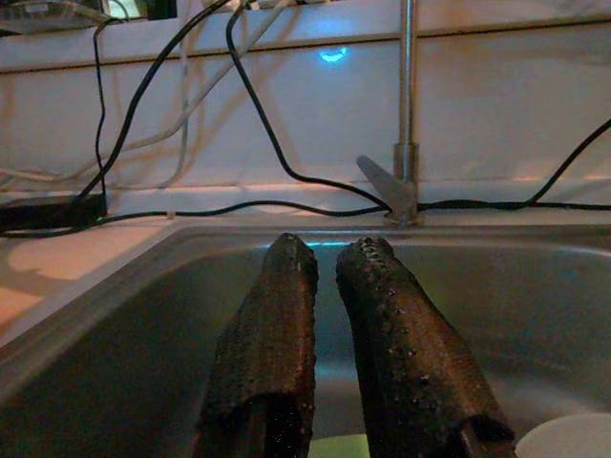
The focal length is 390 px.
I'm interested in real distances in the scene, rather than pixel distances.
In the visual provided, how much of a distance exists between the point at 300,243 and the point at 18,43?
550 millimetres

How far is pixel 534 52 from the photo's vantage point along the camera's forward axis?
38.9 cm

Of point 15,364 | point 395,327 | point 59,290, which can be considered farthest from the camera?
point 59,290

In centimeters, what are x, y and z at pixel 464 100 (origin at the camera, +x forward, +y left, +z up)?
(41.2, -17.5, 13.5)

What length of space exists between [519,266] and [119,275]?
1.195ft

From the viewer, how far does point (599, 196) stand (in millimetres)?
414

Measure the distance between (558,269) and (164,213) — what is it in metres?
0.44

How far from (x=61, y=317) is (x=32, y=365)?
5.2 centimetres

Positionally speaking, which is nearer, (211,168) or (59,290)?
(59,290)

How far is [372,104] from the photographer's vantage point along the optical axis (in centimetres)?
41.9

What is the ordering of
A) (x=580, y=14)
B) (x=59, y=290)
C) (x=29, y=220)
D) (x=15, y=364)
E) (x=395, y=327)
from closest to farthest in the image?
(x=395, y=327)
(x=15, y=364)
(x=59, y=290)
(x=580, y=14)
(x=29, y=220)

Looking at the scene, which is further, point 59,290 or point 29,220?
point 29,220

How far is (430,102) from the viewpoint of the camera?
0.42 meters

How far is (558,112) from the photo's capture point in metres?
0.40

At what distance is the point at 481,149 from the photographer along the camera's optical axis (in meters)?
0.43

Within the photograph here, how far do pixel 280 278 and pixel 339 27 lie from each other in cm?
39.0

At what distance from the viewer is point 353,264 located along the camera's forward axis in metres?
0.09

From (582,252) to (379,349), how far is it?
354mm

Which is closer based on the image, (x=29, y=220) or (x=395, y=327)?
(x=395, y=327)

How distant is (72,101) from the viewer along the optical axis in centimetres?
47.5

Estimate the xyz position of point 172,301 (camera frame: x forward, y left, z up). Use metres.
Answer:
(0.346, 0.119, -0.069)

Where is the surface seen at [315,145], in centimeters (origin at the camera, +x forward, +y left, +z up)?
(44.8, -1.4, 9.3)

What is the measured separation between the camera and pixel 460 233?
37.9cm
